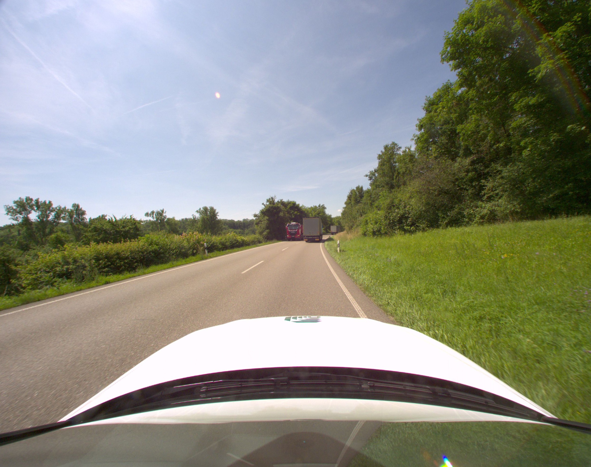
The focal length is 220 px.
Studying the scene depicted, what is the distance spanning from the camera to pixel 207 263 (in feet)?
39.3

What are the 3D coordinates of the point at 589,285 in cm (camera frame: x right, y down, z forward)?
(479, 87, 365)

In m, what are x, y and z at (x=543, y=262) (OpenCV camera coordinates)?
(6.44, 0.78, 5.83)

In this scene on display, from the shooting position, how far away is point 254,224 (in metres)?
46.3

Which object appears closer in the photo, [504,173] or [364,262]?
[364,262]

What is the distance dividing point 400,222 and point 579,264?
15899mm

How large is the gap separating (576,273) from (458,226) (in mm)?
14024

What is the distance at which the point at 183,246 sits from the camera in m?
15.6

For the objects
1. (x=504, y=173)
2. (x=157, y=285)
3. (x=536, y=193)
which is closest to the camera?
(x=157, y=285)

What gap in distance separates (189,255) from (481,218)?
2071cm

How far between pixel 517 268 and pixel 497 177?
1429cm

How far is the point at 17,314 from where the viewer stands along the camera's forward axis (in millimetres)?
4558

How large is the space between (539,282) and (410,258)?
4.84 metres

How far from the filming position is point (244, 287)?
20.9 feet

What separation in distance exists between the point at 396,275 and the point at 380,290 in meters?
1.62

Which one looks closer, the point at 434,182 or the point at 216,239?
the point at 434,182

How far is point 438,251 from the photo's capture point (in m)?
9.89

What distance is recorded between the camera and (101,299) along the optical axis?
544cm

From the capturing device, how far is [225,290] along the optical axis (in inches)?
237

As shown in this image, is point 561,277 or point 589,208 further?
point 589,208

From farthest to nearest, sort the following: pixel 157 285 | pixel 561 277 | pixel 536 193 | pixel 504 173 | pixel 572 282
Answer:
1. pixel 504 173
2. pixel 536 193
3. pixel 157 285
4. pixel 561 277
5. pixel 572 282

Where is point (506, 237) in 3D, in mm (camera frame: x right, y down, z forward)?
(9123, 230, 9733)

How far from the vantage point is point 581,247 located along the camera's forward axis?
6222 millimetres
